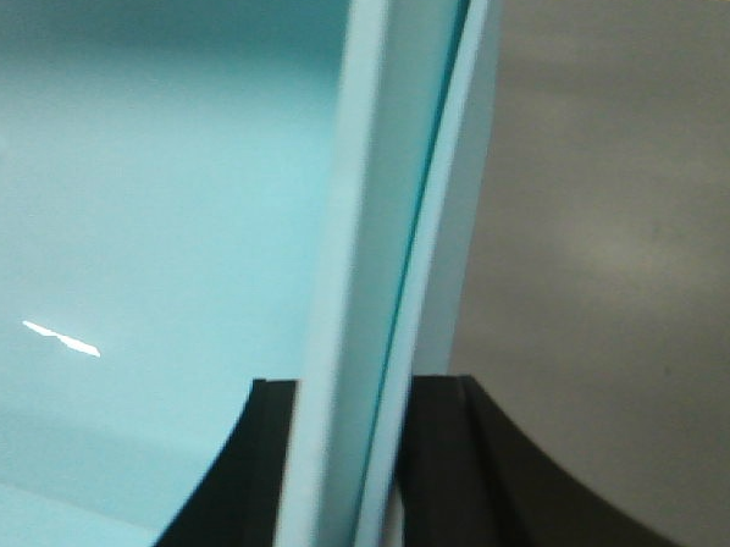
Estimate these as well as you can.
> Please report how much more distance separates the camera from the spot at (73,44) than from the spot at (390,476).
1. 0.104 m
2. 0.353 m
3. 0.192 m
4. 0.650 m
1
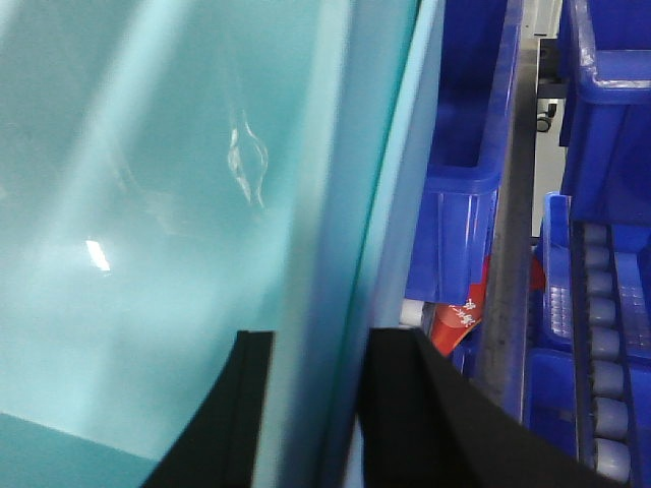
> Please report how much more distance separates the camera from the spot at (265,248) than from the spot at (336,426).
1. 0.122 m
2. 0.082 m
1
